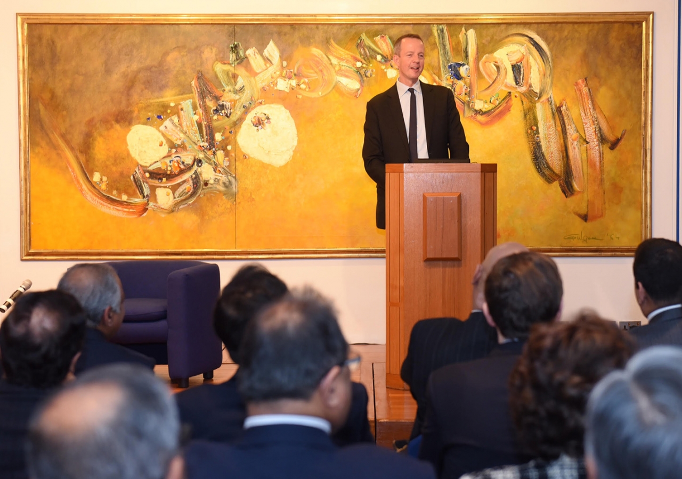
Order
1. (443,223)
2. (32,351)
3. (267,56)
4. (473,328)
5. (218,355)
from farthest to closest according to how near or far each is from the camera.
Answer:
(267,56) > (218,355) > (443,223) > (473,328) > (32,351)

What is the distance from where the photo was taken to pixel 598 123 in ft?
21.3

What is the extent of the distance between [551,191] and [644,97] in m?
1.15

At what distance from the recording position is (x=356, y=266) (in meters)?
6.53

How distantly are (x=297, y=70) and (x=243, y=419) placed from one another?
4934mm

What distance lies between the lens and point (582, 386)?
4.49 ft

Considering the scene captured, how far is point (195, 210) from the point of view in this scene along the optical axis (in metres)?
6.45

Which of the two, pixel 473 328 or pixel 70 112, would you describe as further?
pixel 70 112

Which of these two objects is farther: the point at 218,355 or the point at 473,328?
the point at 218,355

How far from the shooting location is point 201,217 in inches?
254

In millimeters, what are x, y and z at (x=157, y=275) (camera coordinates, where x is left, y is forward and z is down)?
(1426, 5844, 279)

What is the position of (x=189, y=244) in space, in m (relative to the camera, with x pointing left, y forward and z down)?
(1.30, 6.47, 0.04)

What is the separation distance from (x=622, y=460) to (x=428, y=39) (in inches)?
230

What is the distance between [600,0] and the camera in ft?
21.3

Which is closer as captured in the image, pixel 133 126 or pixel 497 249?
pixel 497 249

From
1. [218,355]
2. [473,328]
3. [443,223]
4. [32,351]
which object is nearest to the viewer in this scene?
[32,351]

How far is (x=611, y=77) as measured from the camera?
6.50 meters

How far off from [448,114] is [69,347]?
353 cm

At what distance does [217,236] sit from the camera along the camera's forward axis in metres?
6.48

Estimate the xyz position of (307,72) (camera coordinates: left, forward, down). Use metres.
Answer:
(0.29, 6.41, -1.42)

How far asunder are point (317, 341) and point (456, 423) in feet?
1.76

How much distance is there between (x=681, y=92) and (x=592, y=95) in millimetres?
792

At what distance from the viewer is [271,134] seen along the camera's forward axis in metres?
6.43
